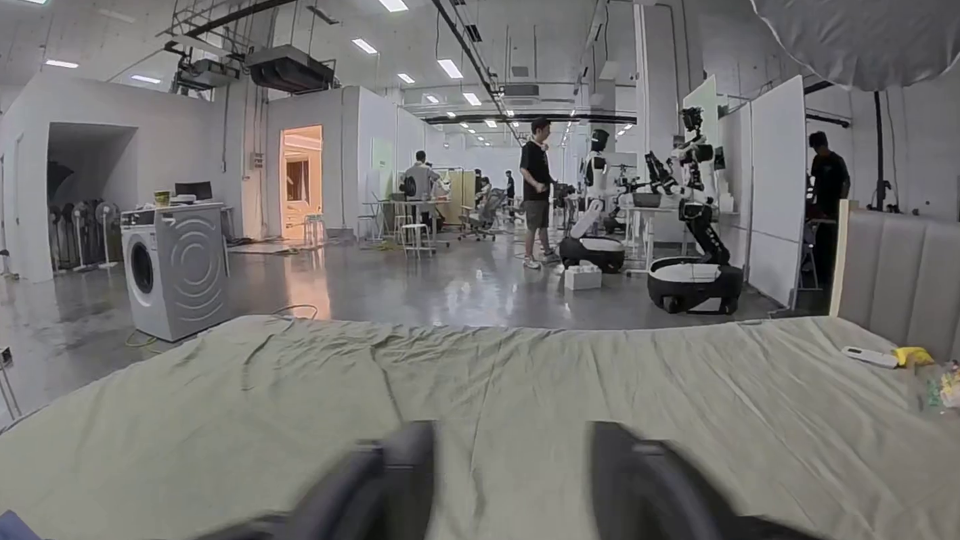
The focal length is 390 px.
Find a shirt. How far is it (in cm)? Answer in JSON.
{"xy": [533, 157], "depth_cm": 410.5}
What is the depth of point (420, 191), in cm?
604.2
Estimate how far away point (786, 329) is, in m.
0.918
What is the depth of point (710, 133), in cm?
360.0
